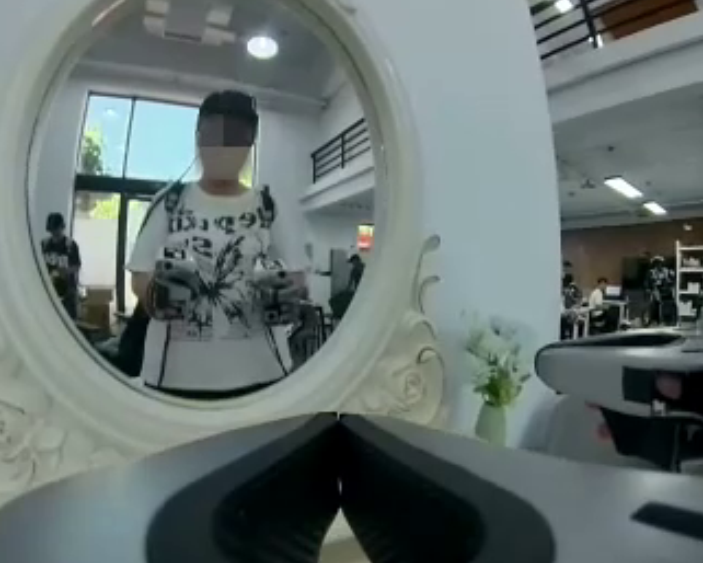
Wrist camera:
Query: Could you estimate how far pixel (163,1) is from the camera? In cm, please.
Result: 29.5 cm
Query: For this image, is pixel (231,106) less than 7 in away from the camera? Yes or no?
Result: no
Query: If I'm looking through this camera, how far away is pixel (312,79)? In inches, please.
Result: 16.5 in
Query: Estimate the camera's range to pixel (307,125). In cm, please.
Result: 42.7 cm
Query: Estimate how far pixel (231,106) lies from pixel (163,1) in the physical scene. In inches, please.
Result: 6.6 in
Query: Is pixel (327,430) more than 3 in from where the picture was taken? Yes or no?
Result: yes
